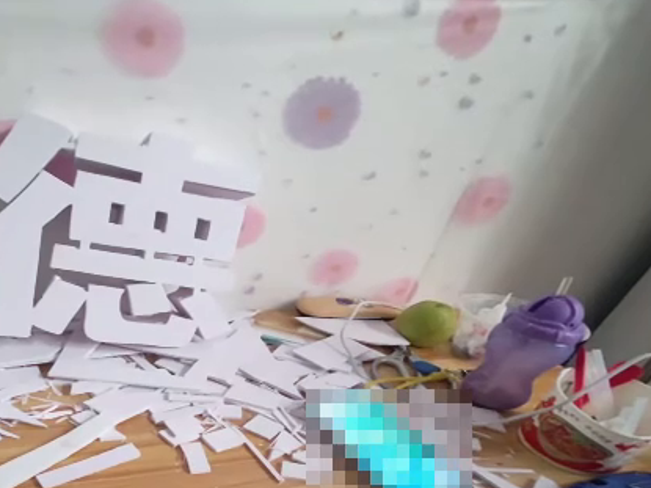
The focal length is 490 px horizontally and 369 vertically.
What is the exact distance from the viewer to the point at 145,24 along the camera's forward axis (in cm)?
51.9

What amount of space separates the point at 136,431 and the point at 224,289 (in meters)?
0.234

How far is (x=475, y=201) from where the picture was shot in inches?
32.18

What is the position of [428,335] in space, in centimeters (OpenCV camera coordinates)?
(13.7, 16.5, 66.9)

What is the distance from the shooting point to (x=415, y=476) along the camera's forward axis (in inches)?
14.76

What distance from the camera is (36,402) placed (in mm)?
383

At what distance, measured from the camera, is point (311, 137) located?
649 mm

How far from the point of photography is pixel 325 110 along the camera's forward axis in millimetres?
645

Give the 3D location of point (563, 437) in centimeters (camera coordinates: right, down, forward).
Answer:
(22.2, 23.8, 44.9)

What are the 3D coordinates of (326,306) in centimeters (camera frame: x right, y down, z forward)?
(0.0, 12.1, 70.9)

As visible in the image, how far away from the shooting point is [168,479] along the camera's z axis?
321 mm

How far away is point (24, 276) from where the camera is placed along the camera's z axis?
0.439 m

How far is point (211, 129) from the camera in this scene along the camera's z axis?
1.930ft
